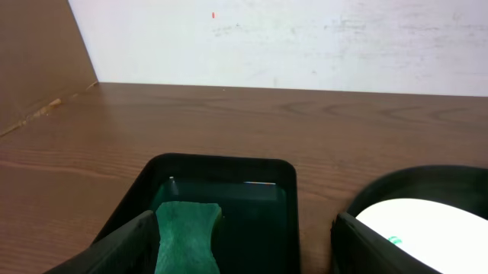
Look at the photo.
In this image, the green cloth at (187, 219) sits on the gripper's left.
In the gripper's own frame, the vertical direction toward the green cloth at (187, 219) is down.
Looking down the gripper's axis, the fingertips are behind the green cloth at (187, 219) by 12 centimetres.
